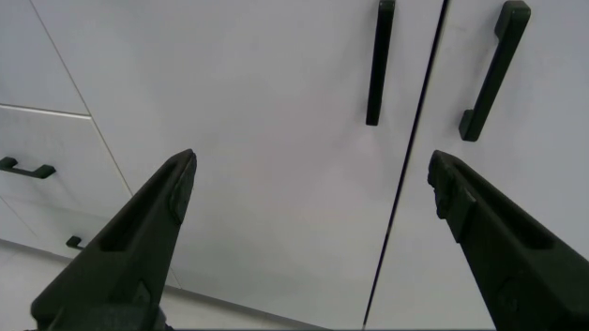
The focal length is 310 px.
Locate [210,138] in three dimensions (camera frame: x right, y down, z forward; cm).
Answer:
(-10.2, -3.2, 36.6)

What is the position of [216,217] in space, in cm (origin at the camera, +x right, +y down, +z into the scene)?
(-12.0, 7.9, 46.0)

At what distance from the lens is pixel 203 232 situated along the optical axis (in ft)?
1.622

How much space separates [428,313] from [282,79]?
0.450m

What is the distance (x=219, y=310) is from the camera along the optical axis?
27.01 inches

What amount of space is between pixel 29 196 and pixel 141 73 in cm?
45.9

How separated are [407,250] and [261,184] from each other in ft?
0.727

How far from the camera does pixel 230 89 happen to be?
317 millimetres

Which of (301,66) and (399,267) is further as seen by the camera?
(399,267)

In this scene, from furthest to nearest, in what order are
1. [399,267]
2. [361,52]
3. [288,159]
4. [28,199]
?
1. [28,199]
2. [399,267]
3. [288,159]
4. [361,52]

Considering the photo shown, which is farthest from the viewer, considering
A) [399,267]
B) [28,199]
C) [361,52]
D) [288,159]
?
[28,199]

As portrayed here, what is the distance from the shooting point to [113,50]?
32.1 cm

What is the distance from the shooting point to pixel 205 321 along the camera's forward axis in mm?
681

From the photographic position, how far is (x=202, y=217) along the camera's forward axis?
0.469 meters

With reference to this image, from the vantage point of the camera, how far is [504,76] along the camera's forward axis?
0.757ft

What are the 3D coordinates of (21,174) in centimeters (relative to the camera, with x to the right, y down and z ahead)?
(-46.4, 1.6, 50.5)

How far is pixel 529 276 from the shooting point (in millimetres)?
70

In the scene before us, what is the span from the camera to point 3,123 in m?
0.456

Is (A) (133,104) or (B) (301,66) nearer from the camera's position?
(B) (301,66)

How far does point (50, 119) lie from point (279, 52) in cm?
36.0

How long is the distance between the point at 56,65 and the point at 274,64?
0.897 ft

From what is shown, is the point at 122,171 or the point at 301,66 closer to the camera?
the point at 301,66

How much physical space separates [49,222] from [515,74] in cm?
82.6
